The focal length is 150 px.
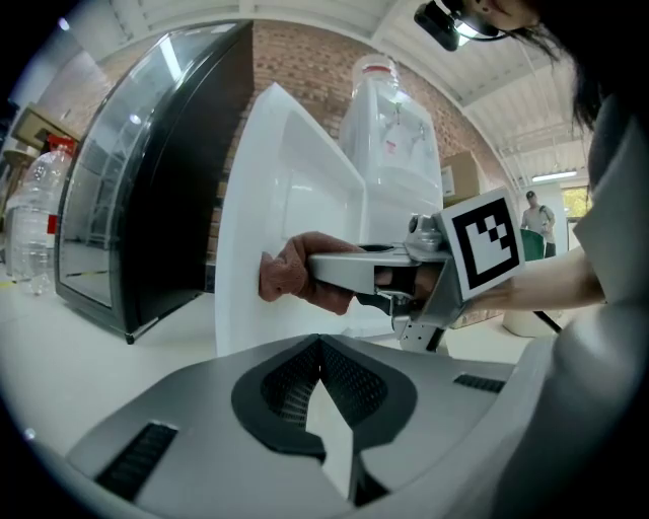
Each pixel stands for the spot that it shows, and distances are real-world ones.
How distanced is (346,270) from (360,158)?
1.230ft

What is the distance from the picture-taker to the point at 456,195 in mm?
558

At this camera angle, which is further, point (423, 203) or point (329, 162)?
point (423, 203)

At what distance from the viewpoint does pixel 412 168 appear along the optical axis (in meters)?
0.410

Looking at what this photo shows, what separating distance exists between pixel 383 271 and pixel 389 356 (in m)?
0.068

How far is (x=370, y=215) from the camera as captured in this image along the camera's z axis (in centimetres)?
42.4

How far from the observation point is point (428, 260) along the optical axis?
9.6cm

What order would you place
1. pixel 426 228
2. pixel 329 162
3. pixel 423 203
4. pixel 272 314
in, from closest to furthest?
pixel 426 228
pixel 272 314
pixel 329 162
pixel 423 203

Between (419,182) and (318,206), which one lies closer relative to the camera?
(318,206)

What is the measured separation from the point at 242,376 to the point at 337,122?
102.2 cm

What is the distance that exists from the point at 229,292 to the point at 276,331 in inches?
4.61

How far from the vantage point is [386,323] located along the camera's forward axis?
0.370m

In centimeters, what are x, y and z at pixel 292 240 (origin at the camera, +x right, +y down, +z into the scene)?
(-3.5, -1.9, 15.9)

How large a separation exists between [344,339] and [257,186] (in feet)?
0.466

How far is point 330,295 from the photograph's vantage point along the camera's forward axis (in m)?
0.156

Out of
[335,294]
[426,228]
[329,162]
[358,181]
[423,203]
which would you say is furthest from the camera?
[423,203]

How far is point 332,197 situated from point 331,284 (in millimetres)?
199

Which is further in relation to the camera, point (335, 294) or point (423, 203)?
point (423, 203)

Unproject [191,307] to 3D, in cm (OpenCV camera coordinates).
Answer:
(-40.1, 14.8, 35.7)

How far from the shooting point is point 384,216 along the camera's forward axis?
437 millimetres

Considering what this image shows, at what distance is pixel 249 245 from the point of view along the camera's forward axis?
12.4 centimetres

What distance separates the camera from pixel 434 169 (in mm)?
419

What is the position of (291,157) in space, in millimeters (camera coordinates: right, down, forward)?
(-49, -143, 191)
